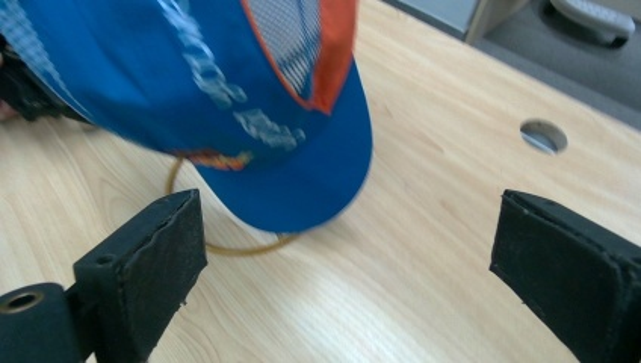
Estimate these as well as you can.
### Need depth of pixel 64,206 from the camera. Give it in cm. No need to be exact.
31 cm

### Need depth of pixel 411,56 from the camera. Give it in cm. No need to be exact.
44 cm

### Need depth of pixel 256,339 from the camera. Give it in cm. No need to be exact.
25 cm

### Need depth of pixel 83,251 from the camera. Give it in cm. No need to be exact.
28 cm

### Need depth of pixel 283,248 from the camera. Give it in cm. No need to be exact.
29 cm

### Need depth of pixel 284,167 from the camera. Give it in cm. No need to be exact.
23 cm

